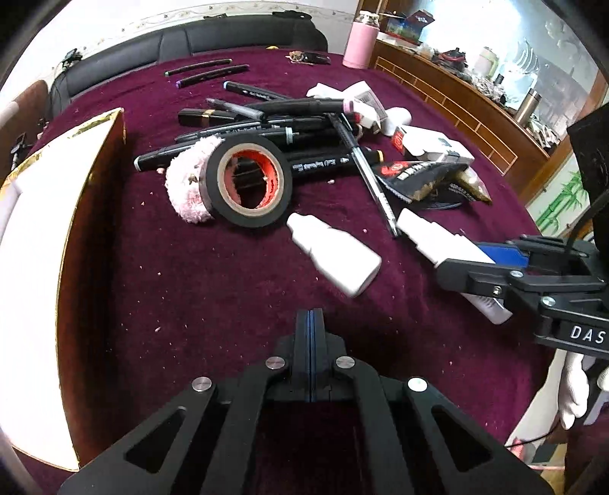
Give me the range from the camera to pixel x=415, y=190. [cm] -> 17.0 cm
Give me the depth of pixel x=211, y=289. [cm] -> 14.2 cm
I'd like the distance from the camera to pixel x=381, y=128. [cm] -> 25.8 cm
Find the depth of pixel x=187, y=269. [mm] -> 145 mm
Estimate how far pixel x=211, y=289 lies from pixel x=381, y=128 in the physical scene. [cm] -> 27.3 cm
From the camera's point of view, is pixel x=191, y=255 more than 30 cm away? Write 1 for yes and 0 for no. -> 0
